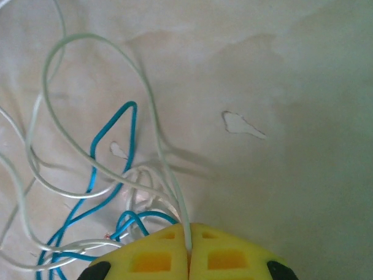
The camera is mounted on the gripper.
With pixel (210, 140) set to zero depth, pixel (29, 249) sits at 0.043 meters.
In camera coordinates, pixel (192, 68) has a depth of 0.088 meters.
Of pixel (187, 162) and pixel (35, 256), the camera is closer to pixel (187, 162).
